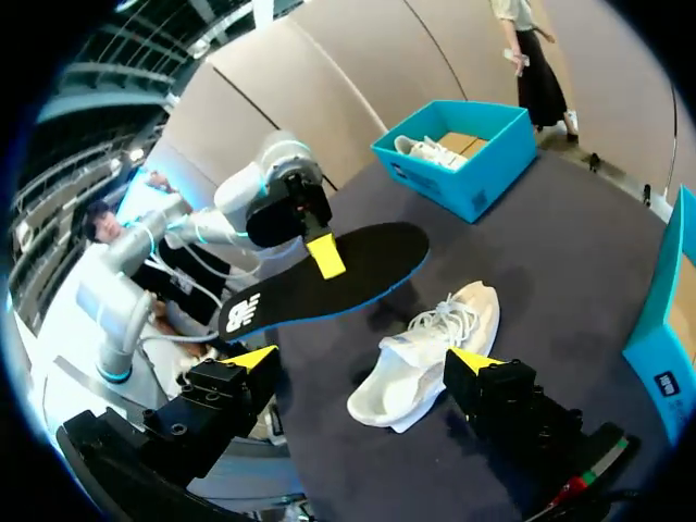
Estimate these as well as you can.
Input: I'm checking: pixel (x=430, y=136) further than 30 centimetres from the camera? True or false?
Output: True
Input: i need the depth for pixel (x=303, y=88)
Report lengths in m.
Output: 1.182 metres from the camera.
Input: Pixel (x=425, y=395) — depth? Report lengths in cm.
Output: Roughly 25.9 centimetres.
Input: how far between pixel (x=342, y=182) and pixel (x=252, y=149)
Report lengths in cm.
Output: Roughly 71.6 centimetres.
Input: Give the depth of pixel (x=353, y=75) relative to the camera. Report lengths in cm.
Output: Somewhere near 133.2 centimetres.
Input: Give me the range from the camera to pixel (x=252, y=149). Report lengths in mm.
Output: Roughly 1295 millimetres.
